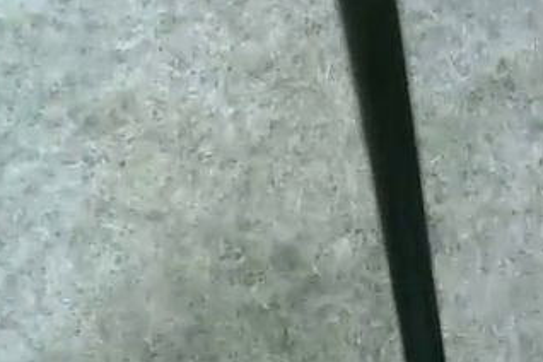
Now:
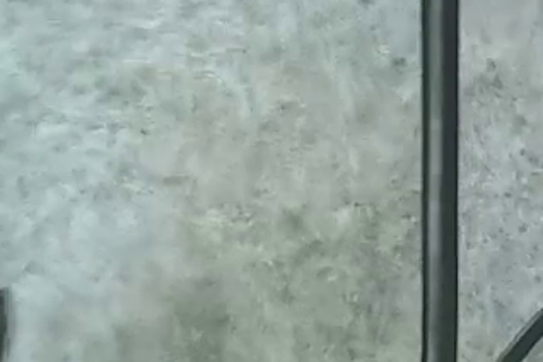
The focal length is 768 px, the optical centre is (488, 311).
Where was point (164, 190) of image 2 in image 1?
[146, 228]
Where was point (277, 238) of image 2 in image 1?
[272, 275]
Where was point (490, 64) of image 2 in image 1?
[501, 63]
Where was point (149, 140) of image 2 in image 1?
[129, 174]
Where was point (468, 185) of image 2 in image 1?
[481, 202]
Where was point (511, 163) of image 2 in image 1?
[529, 174]
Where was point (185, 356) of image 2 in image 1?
out of view
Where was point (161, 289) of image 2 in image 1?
[147, 340]
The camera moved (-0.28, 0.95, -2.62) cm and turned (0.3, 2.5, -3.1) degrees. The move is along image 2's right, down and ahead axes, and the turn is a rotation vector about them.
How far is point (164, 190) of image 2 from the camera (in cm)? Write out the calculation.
In image 1: (146, 228)
Lens distortion: small
With the camera's turn undone = (146, 228) rotated by (-0.3, -2.5, 3.1) degrees = (110, 211)
Parallax in x = 110 − 164 = -54 px
Pixels from centre = 110 − 488 = -378 px
Depth = (focal length × move right − pixels from centre × move ahead) ÷ parallax = (768 × (-0.28) − (-378) × (-2.62)) ÷ (-54) = (-215.04 − 990.36) ÷ (-54) = -1205.4 ÷ (-54) = 22.3 cm
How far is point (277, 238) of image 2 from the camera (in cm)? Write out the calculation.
In image 1: (272, 275)
Lens distortion: small
With the camera's turn undone = (272, 275) rotated by (-0.3, -2.5, 3.1) degrees = (238, 266)
Parallax in x = 238 − 277 = -39 px
Pixels from centre = 238 − 488 = -250 px
Depth = (focal length × move right − pixels from centre × move ahead) ÷ parallax = (768 × (-0.28) − (-250) × (-2.62)) ÷ (-39) = (-215.04 − 655) ÷ (-39) = -870.04 ÷ (-39) = 22.3 cm
